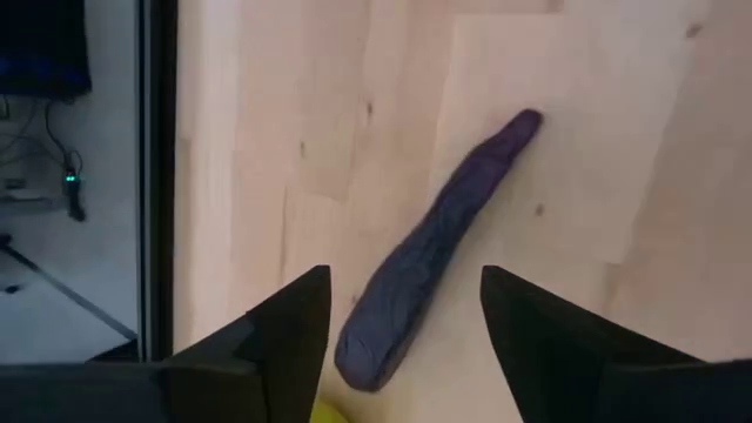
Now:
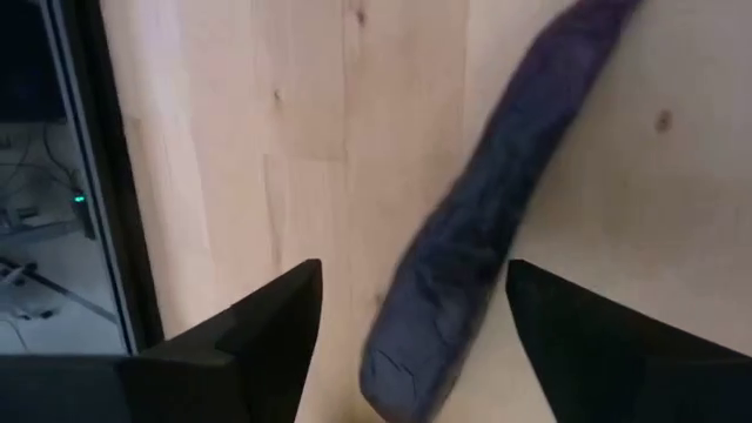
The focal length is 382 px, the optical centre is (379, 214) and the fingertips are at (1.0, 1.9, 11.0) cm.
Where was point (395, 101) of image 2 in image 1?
[385, 168]
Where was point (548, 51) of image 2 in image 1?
[473, 163]
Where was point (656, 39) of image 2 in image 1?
[539, 162]
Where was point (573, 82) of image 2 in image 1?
[486, 182]
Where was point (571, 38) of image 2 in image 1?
[486, 159]
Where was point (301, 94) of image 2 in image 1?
[320, 150]
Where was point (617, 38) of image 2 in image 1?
[511, 164]
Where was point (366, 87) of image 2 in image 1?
[366, 154]
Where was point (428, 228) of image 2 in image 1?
[393, 257]
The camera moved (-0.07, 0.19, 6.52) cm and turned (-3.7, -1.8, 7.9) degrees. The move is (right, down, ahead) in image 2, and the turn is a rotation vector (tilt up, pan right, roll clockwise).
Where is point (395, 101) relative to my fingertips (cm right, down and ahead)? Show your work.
Match in image 1: (385, 168)
Lens distortion: small
Without the rotation = (385, 168) rotated by (3.7, 1.8, -7.9) degrees = (389, 142)
Parallax in y = 142 − 101 = 41 px
Pixels from centre = 142 − 214 = -72 px
Depth = (focal length × move down − pixels from centre × move ahead) / parallax = (382 × 0.19 − (-72) × 6.52) / 41 = (72.58 − (-469.44)) / 41 = 542.02 / 41 = 13.2 cm
Right of the camera = (x − centre x) × depth / focal length = (395 − 379) × 13.2 / 382 = 0.6 cm
Down from the camera = (y − centre y) × depth / focal length = (101 − 214) × 13.2 / 382 = -3.9 cm
Offset = (right, down, depth) − fingertips = (0.6, -3.9, 13.2) − (1.0, 1.9, 11.0) = (-0.4, -5.8, 2.2) cm
Between the fingers? no
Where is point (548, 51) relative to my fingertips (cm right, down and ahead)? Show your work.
Match in image 1: (473, 163)
Lens distortion: small
Without the rotation = (473, 163) rotated by (3.7, 1.8, -7.9) degrees = (477, 124)
Parallax in y = 124 − 51 = 73 px
Pixels from centre = 124 − 214 = -90 px
Depth = (focal length × move down − pixels from centre × move ahead) / parallax = (382 × 0.19 − (-90) × 6.52) / 73 = (72.58 − (-586.8)) / 73 = 659.38 / 73 = 9.0 cm
Right of the camera = (x − centre x) × depth / focal length = (548 − 379) × 9.0 / 382 = 4.0 cm
Down from the camera = (y − centre y) × depth / focal length = (51 − 214) × 9.0 / 382 = -3.8 cm
Offset = (right, down, depth) − fingertips = (4.0, -3.8, 9.0) − (1.0, 1.9, 11.0) = (3.0, -5.7, -2.0) cm
Between the fingers? no
